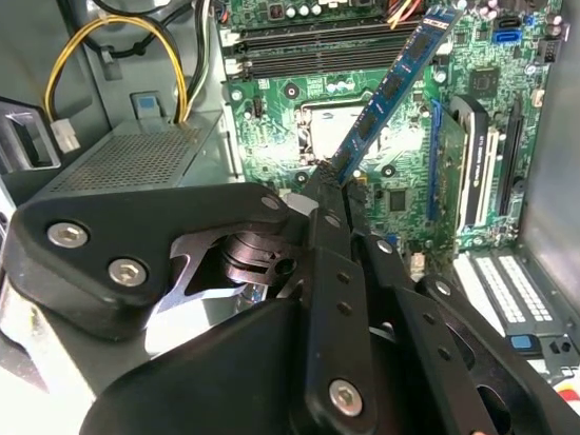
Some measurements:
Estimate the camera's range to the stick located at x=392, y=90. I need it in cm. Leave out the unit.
16.5
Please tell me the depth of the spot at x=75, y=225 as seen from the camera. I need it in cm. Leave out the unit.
7.7
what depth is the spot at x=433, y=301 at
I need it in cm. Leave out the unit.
10.1
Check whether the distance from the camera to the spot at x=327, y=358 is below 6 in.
yes
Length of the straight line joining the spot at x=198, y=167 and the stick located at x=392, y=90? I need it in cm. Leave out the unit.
14.5
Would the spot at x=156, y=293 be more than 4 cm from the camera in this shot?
yes
